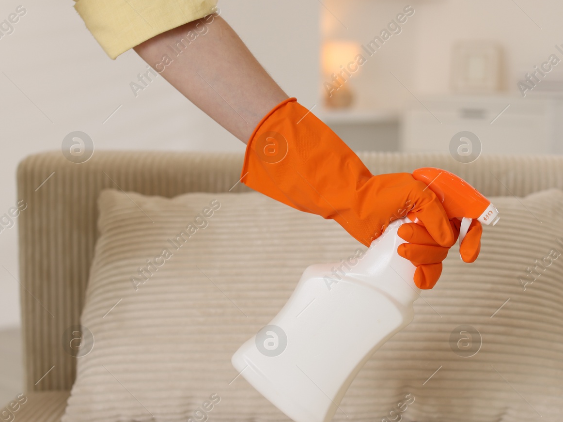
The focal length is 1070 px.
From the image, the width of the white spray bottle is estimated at 10.0 cm.
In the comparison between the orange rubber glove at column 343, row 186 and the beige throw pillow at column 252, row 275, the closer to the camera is the orange rubber glove.
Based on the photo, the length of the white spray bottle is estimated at 28.1 cm.
